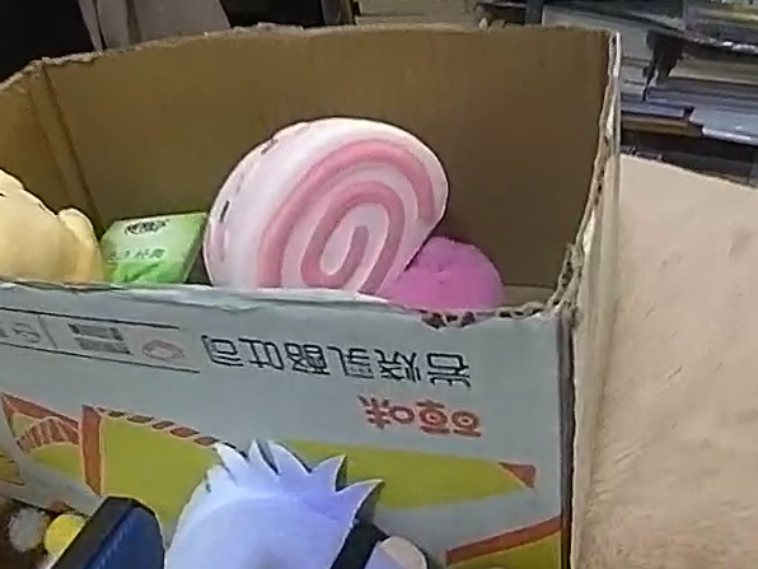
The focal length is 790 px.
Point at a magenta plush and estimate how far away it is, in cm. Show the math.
Position in the image: (461, 274)
Edge pixels: (404, 271), (502, 278)
Span in the image = sqrt((502 - 404)**2 + (278 - 271)**2) = 98 px
Actual span ~ 3.3 cm
Distance = focal length * actual span / span in the image = 790 * 3.3 / 98 = 26.6 cm
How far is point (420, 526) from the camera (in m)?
0.183
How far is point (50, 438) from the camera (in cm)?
20.1
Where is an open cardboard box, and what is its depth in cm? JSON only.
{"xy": [282, 382], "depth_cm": 15.7}
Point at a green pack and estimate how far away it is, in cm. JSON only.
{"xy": [155, 248], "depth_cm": 29.6}
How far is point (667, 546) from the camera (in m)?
0.222
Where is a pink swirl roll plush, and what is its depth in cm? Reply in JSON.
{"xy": [333, 217], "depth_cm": 23.0}
